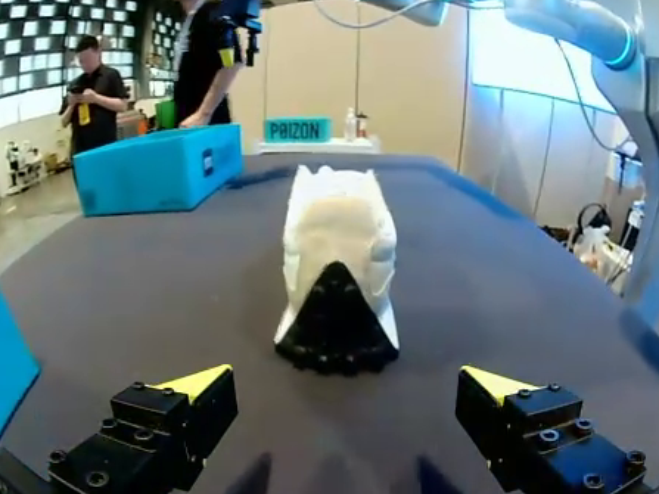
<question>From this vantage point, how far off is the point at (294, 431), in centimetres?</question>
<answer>16.6 cm</answer>
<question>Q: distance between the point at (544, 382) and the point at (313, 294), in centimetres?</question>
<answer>19.1 cm</answer>
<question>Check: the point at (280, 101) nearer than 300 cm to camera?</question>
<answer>yes</answer>
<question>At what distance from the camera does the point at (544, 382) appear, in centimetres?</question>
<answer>18.2 cm</answer>
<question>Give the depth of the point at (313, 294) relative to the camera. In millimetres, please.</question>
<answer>184 mm</answer>
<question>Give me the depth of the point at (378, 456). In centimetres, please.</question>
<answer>14.9 cm</answer>
